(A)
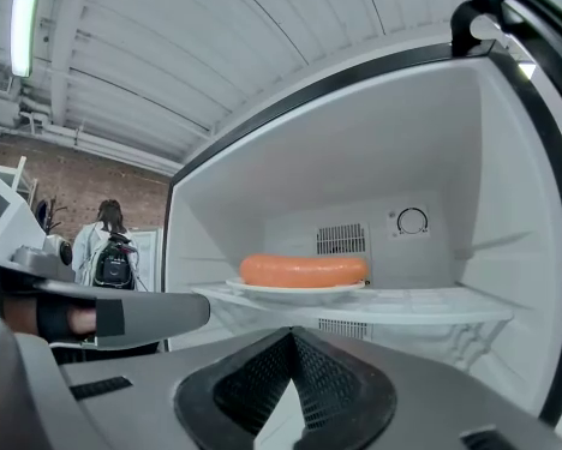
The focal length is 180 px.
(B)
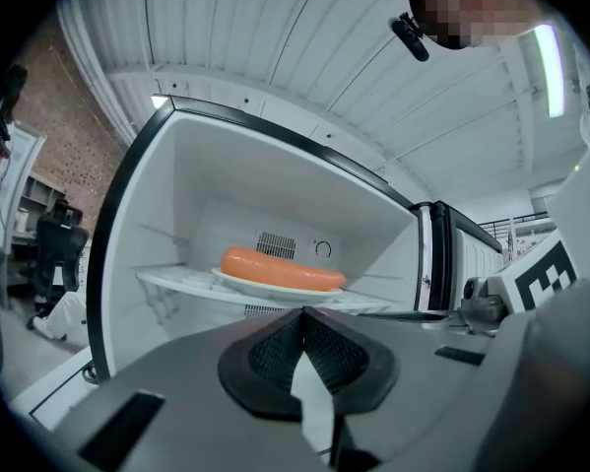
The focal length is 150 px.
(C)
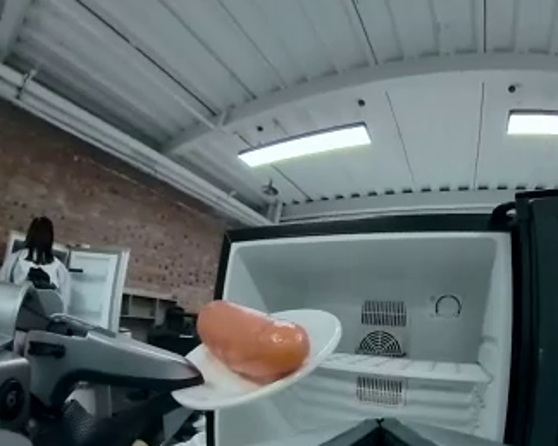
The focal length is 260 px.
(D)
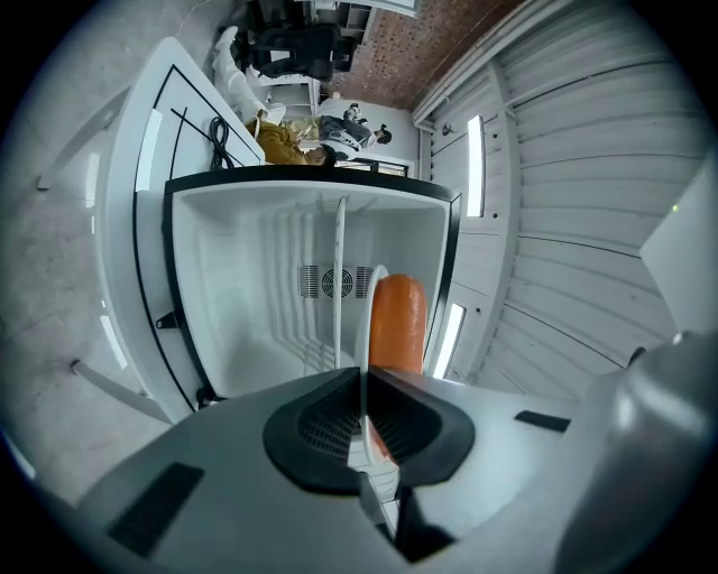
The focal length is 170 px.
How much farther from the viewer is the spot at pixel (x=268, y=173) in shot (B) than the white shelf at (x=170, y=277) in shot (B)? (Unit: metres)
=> ~0.044 metres.
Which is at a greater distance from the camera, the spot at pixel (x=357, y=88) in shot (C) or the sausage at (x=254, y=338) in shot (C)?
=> The spot at pixel (x=357, y=88) in shot (C).
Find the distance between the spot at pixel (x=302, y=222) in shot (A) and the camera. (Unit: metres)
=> ~0.350 metres.
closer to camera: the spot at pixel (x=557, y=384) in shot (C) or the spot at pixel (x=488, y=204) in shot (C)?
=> The spot at pixel (x=557, y=384) in shot (C).
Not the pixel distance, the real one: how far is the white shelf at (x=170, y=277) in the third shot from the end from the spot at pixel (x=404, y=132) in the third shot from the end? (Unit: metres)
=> ~2.357 metres.
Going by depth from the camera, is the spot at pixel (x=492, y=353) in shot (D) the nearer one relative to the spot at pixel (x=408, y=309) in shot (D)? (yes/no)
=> No.
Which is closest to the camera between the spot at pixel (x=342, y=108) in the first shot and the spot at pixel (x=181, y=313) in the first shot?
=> The spot at pixel (x=181, y=313) in the first shot.
